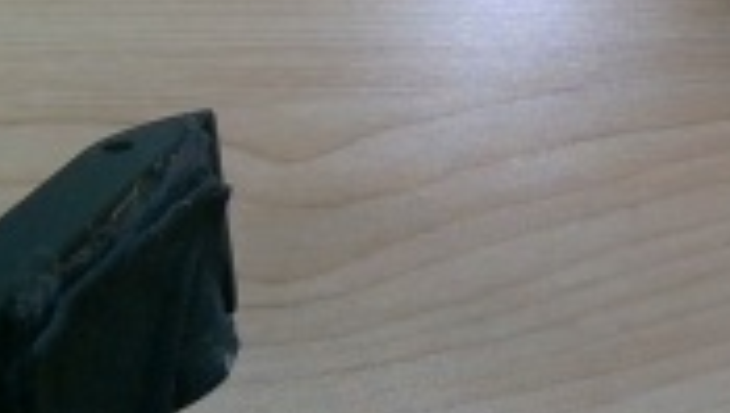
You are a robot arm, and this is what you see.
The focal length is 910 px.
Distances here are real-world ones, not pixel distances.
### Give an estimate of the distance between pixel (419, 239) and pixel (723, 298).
About 5.1 centimetres

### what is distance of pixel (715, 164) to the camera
About 16.4 centimetres

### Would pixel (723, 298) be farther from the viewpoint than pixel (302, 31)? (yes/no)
No

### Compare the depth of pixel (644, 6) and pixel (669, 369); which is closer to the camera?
Pixel (669, 369)

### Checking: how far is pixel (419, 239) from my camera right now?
About 15.1 centimetres

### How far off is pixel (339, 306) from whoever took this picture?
About 14.3 centimetres

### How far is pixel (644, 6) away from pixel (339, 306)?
About 10.3 centimetres

